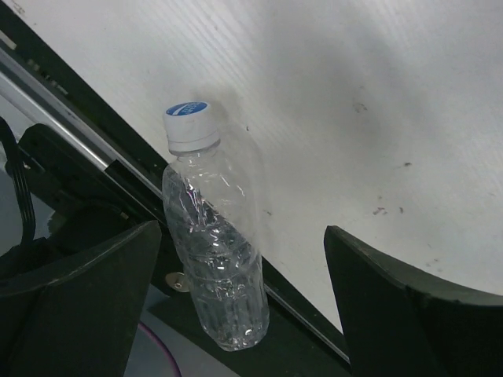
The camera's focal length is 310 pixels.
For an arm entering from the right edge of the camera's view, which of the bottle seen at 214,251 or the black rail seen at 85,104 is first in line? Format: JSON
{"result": "the bottle"}
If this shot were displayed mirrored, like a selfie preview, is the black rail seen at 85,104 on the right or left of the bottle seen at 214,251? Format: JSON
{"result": "right"}
